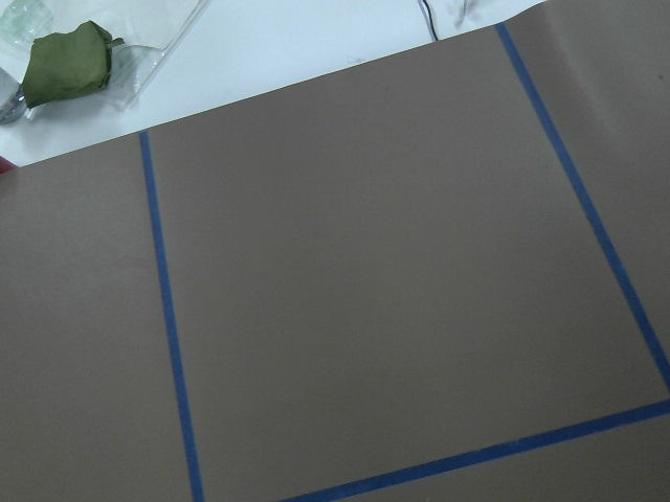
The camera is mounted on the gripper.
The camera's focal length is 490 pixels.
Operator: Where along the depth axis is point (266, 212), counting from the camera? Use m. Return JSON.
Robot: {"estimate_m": 0.453}
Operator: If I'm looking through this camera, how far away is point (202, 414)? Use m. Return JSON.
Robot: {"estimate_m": 0.405}
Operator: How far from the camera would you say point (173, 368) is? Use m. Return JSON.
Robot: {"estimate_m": 0.421}
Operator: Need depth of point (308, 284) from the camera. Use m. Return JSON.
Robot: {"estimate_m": 0.427}
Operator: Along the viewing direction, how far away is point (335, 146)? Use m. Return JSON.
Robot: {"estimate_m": 0.464}
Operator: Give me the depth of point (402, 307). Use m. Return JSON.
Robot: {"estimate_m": 0.410}
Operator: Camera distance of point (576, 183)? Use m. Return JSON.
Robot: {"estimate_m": 0.420}
